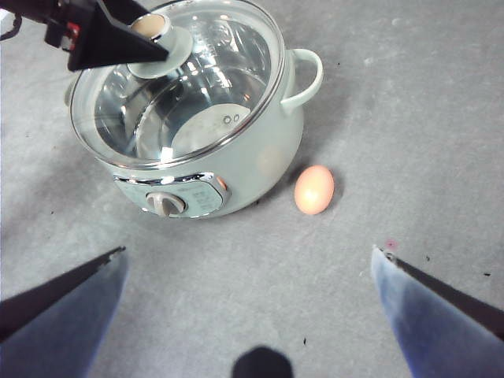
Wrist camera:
Input: Is the gripper's horizontal pixel coordinate larger or smaller than the knob's, when x is measured from the left edge of the camera image?
Output: larger
Input: To close the horizontal gap between the knob and the gripper by moving only the knob, should it be shifted left or right?
Output: right
Input: To move the lid away from the middle of the image, do I slide it right or left?
Output: left
Input: If the image is revealed gradually from the bottom up, which of the egg at x=313, y=190 or the lid appears last?
Output: the lid
Input: Turning the picture 90 degrees clockwise into portrait, which half would hold the lid, the top or bottom?
Output: top
Input: If the image is revealed gradually from the bottom up, which of the egg at x=313, y=190 or the lid appears first?
Output: the egg
